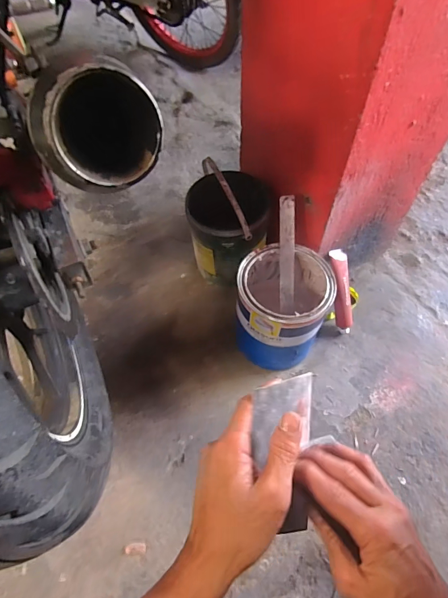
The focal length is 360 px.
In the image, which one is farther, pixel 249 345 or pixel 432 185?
pixel 432 185

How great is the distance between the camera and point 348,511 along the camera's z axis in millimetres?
277

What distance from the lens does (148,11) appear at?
1399 millimetres

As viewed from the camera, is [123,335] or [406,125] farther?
[123,335]

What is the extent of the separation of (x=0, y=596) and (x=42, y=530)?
0.429m

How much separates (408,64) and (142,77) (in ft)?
4.312

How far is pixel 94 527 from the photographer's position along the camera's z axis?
59.7 cm

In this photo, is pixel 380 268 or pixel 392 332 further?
pixel 380 268

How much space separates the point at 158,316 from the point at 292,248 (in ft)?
1.155

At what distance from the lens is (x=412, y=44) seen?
413mm

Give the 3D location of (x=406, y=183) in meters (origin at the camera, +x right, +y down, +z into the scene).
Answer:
(0.355, -0.225, 0.686)

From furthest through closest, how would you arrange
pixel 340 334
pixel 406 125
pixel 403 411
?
pixel 340 334
pixel 403 411
pixel 406 125

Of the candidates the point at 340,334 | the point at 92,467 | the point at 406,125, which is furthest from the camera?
the point at 340,334

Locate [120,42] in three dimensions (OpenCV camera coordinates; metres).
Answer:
(-0.460, -1.136, 1.568)

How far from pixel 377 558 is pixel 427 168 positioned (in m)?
0.655

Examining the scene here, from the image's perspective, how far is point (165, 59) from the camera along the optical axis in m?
1.488

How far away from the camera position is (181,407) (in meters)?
0.708

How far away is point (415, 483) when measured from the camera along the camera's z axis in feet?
2.050

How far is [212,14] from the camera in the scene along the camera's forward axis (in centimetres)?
133.9

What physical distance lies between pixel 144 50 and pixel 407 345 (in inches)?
62.61

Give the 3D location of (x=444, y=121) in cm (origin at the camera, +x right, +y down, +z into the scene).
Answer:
(36.8, -29.5, 58.3)

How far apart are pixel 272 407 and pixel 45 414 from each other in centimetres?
36.3

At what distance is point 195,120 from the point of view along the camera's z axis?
4.016ft
